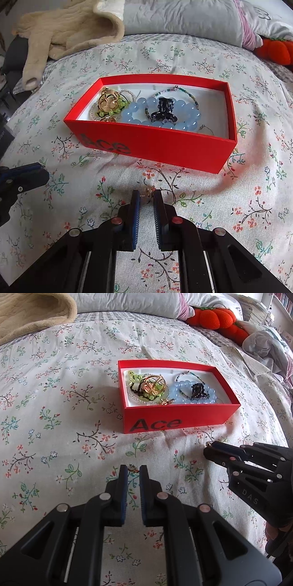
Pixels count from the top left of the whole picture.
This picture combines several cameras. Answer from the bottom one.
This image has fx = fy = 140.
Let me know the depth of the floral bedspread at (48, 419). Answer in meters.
0.163
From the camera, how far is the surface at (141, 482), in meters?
0.094
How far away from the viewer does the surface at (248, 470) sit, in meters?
0.104
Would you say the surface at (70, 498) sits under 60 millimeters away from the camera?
no
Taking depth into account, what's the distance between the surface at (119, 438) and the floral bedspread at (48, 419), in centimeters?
11.1
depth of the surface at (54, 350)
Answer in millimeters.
261
